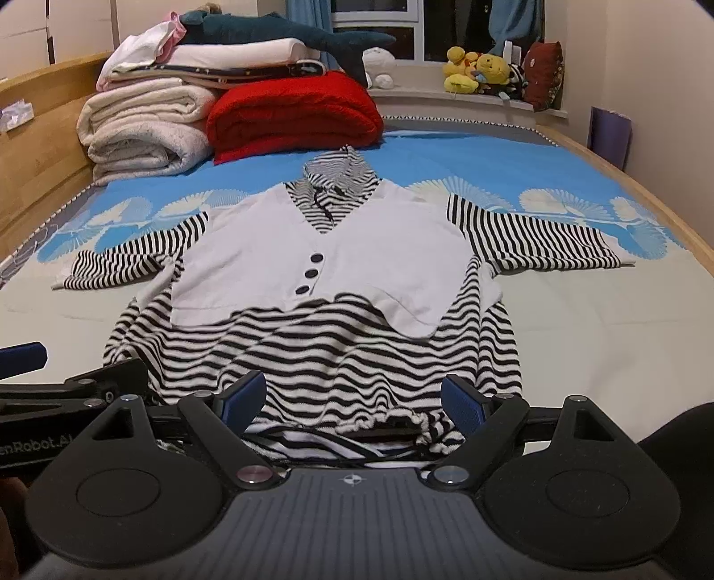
Estimate the distance that separates the spot at x=177, y=58 and the spot at x=469, y=330. Report lengths in centimetres. -> About 128.3 cm
Tell me the distance from the camera to the spot at x=588, y=103. Report lengths in centimetres. -> About 110.2 cm
Which is closer to where the photo was taken from, the spot at x=176, y=104 or the spot at x=469, y=330? -> The spot at x=469, y=330
